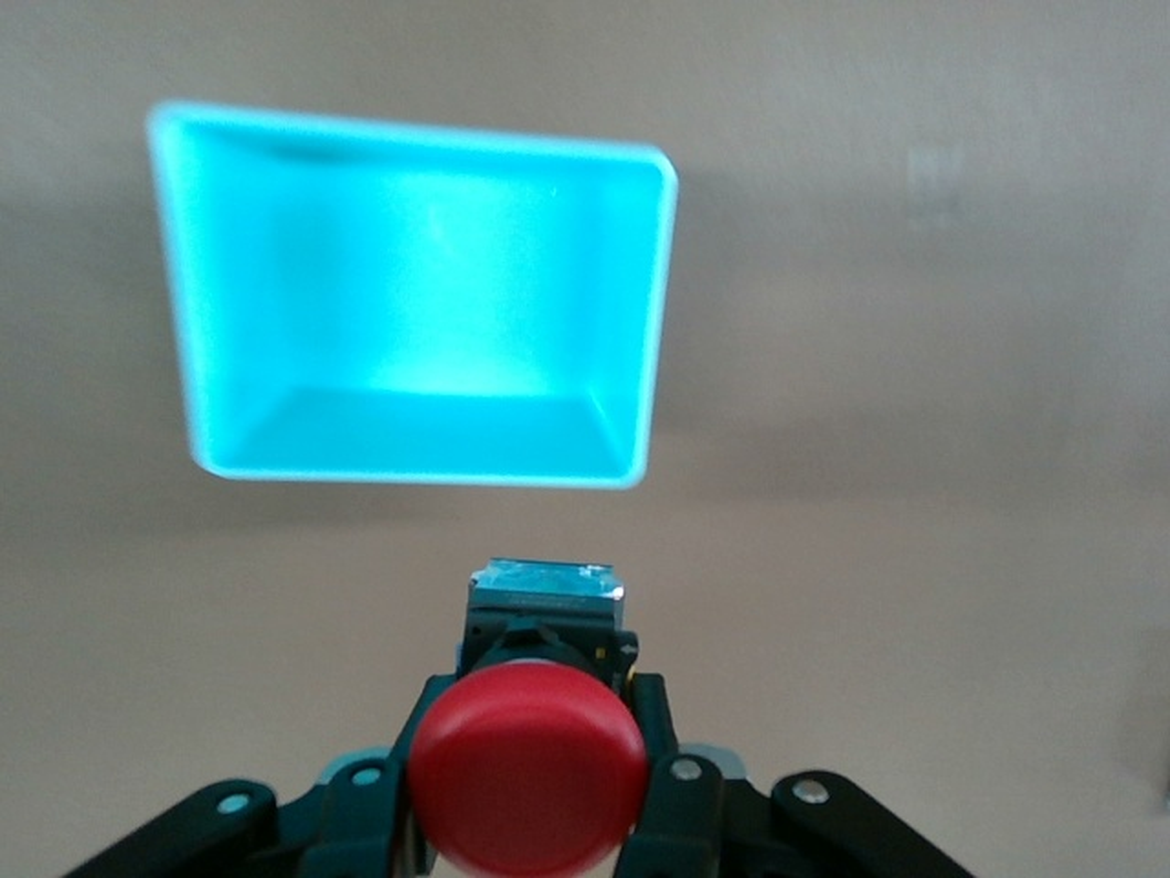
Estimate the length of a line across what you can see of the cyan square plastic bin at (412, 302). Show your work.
True span: about 14.9 cm
Edge pixels: (172, 287), (658, 331)
Span in the image = sqrt((658 - 172)^2 + (331 - 287)^2) = 488 px
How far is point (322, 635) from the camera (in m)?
0.331
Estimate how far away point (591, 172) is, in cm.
25.5
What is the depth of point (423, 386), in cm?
29.3
